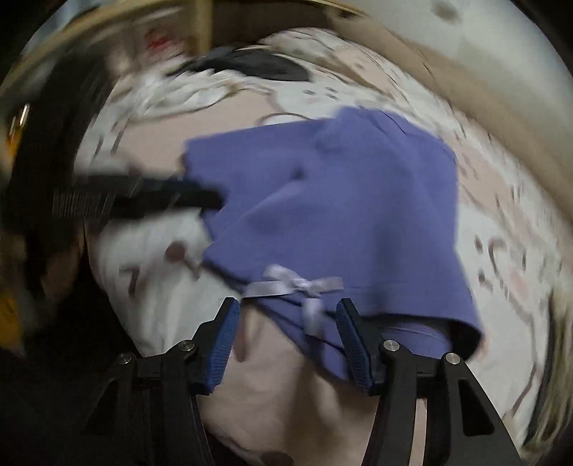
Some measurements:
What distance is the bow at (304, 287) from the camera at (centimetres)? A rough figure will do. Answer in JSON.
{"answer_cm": 15}

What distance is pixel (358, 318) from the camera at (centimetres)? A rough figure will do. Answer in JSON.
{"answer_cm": 9}

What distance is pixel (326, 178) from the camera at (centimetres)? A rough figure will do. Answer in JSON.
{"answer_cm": 19}

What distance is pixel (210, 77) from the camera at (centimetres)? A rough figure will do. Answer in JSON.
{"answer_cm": 30}

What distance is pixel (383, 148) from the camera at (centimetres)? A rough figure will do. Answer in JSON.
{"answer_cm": 19}

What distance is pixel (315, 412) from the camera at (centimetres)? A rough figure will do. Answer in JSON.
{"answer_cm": 12}

